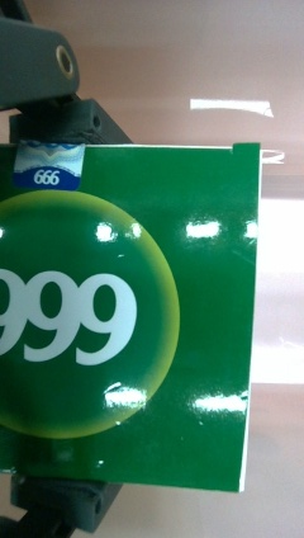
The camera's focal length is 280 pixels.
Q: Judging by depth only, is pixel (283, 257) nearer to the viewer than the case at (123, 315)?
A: no
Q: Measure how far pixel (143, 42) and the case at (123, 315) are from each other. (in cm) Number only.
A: 21.4
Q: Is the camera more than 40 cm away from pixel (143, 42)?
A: no
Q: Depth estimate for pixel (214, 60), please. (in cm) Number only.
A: 19.2
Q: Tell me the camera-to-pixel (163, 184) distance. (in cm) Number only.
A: 6.7
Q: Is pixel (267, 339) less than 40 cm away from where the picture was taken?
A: yes
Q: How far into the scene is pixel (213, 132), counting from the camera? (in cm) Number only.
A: 19.2
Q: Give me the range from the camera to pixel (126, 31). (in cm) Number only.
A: 19.4
